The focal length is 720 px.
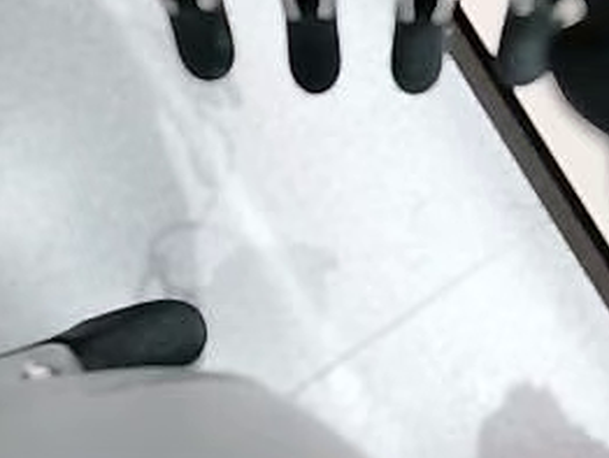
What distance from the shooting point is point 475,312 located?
73.2cm

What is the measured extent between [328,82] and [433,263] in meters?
0.548

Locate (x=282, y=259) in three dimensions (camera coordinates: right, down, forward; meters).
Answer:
(-0.020, 0.030, 0.718)

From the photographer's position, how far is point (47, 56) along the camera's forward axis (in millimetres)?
744

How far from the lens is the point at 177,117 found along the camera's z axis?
2.446 ft

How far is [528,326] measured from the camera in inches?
29.07

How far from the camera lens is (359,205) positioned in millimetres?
747

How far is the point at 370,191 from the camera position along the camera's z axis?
2.475 ft

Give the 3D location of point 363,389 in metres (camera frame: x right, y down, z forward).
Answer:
(0.058, 0.156, 0.693)

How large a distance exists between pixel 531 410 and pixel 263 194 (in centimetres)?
34.9

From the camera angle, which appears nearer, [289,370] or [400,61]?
[400,61]

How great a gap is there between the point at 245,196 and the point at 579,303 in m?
0.372

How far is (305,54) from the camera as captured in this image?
0.203 metres

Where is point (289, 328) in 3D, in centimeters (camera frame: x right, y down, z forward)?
(-1.4, 9.7, 69.9)

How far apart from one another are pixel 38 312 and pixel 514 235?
475 mm

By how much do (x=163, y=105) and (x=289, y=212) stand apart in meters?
0.160

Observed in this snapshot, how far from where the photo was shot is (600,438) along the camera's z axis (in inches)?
28.19

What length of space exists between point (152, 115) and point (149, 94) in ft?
0.072

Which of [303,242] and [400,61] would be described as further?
[303,242]

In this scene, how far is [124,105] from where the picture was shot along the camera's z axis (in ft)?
2.430
